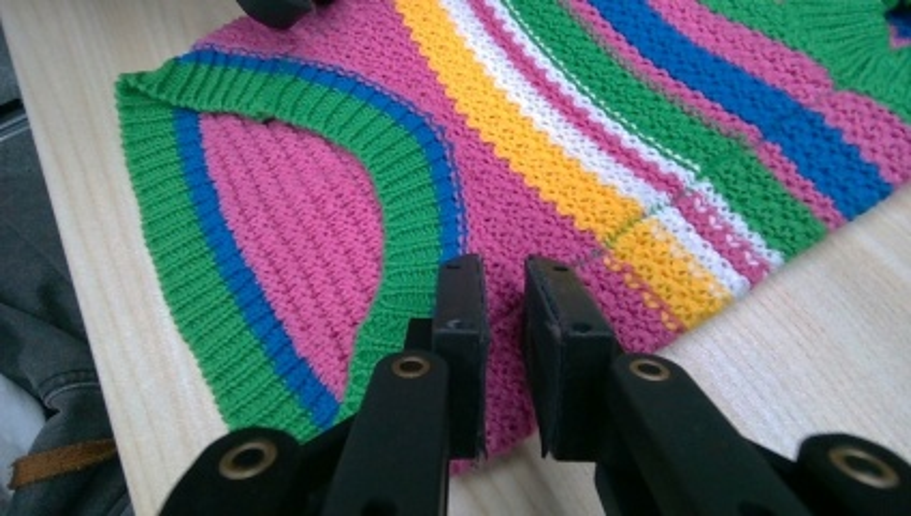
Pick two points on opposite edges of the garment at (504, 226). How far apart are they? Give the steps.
Actual span ≈ 18.0 cm
Endpoints: (145, 226), (839, 226)
Span in pixels = 839 - 145 = 694 px
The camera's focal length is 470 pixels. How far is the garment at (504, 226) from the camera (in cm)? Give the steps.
Distance from the camera = focal length · actual span / span in pixels = 470 · 18.0 / 694 = 12.2 cm
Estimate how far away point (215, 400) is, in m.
0.118
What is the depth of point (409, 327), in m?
0.082
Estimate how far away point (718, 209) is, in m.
0.117
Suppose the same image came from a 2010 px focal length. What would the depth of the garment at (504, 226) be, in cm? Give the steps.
Distance from the camera = focal length · actual span / span in pixels = 2010 · 18.0 / 694 = 52.1 cm
